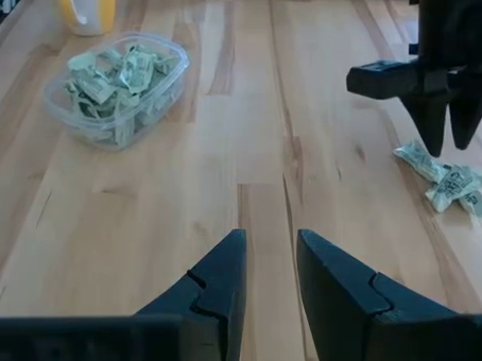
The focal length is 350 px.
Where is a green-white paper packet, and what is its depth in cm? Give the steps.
Position in the image: (462, 182)
Edges: (429, 200), (475, 171)
Apparent size = sqrt((475 - 429)^2 + (200 - 171)^2) = 54 px
Actual size ≈ 5.2 cm
Depth = focal length * actual size / apparent size = 350 * 5.2 / 54 = 33.7 cm
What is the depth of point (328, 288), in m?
0.083
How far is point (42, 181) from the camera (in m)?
0.311
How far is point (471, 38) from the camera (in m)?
0.259
